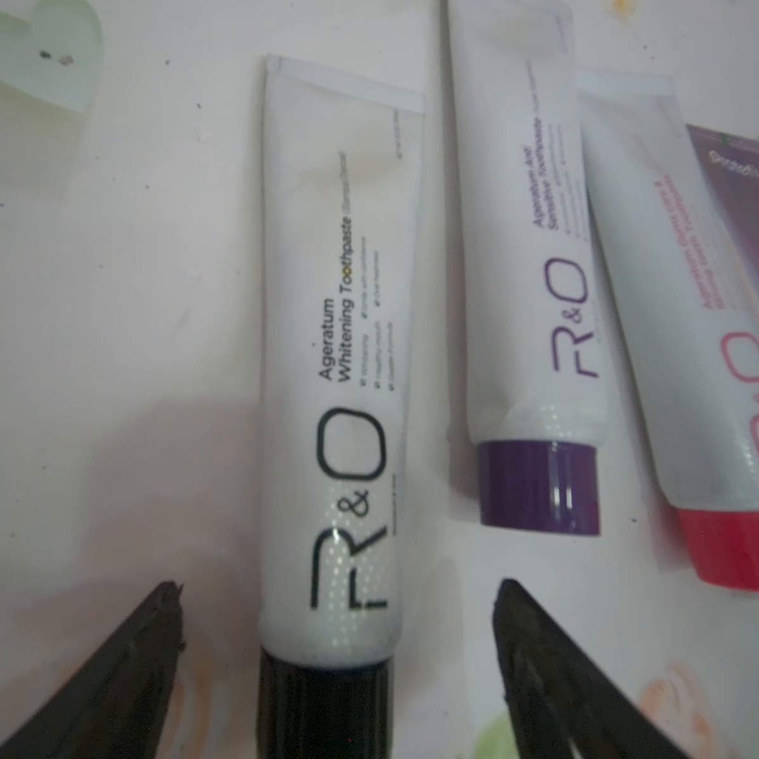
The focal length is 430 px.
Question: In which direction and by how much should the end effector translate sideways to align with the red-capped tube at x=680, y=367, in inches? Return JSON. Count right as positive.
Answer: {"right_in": 3.8}

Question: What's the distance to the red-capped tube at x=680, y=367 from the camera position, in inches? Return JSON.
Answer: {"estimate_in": 4.9}

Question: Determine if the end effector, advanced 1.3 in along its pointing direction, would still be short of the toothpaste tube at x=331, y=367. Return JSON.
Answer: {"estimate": false}

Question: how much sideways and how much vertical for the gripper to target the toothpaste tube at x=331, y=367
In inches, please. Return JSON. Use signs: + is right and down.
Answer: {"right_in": -0.1, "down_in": -1.9}

